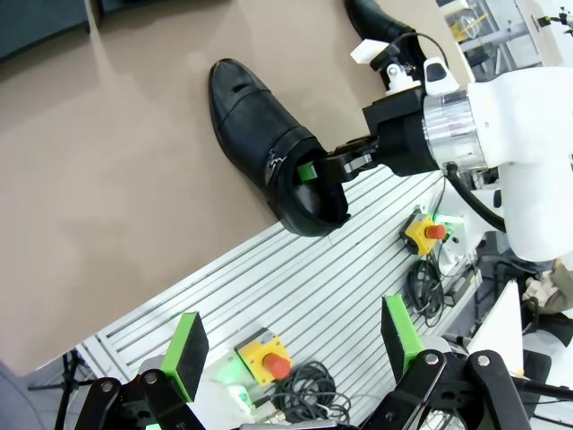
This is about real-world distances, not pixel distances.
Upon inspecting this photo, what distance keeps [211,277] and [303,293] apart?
19.8cm

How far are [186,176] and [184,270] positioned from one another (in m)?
0.12

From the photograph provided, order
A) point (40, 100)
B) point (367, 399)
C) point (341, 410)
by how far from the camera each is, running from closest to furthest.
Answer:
point (40, 100) → point (341, 410) → point (367, 399)

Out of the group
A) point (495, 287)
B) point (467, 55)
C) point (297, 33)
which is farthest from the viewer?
point (495, 287)

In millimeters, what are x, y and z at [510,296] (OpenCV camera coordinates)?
(810, 276, 983)

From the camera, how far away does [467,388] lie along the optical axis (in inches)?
3.15

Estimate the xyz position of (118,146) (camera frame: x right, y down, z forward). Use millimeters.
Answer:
(-212, -92, 355)

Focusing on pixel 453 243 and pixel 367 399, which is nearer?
pixel 367 399

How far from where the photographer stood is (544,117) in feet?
0.69

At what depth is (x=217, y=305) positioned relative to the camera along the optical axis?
559 millimetres

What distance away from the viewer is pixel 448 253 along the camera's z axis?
0.86m

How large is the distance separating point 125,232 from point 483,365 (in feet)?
1.26

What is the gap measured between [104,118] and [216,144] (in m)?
0.15

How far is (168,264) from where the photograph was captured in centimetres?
38.9

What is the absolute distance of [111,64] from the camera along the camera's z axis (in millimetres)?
344

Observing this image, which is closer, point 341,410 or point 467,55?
point 341,410

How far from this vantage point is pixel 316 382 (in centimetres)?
63.4

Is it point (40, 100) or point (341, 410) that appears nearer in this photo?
point (40, 100)

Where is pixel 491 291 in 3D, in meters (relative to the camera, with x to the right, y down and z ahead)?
(1.835, 0.642, 2.525)

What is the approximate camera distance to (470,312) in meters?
2.31

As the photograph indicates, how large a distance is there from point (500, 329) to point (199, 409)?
1.02 meters

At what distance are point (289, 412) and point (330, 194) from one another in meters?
0.47

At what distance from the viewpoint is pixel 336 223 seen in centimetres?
40.3
